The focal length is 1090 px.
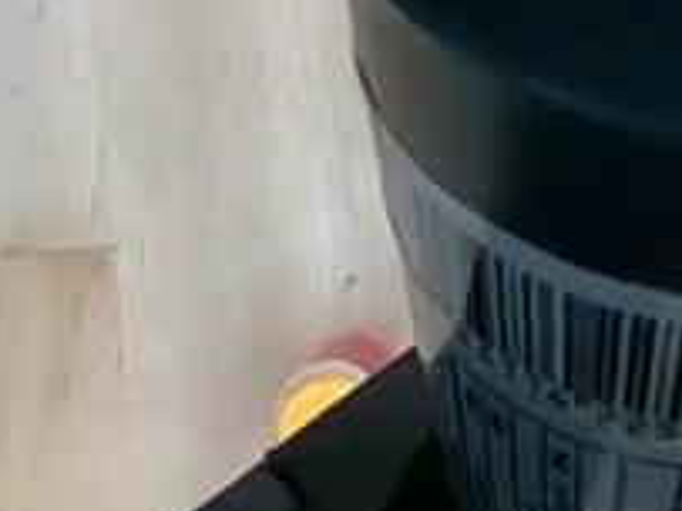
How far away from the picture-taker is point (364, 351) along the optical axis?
0.261 meters

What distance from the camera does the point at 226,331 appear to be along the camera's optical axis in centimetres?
26.6

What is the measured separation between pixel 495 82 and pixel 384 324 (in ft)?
0.725

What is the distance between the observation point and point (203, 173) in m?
0.267

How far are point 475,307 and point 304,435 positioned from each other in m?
0.030

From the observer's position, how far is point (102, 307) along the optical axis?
0.883 ft

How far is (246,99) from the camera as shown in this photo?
0.870 ft

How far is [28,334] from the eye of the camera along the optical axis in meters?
0.271

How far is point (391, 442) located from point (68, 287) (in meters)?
0.201

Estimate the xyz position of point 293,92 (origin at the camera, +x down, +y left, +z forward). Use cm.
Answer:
(-3.9, 1.0, 26.4)

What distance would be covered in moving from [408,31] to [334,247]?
21.9cm

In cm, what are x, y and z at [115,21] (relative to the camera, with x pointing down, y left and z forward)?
(-5.5, 5.1, 26.9)

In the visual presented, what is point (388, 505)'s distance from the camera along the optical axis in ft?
0.232

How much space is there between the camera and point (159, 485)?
0.268m

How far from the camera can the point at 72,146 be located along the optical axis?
27.0 cm

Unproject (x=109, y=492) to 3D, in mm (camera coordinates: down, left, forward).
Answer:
(54, 51, 269)

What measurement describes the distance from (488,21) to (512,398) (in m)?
0.024
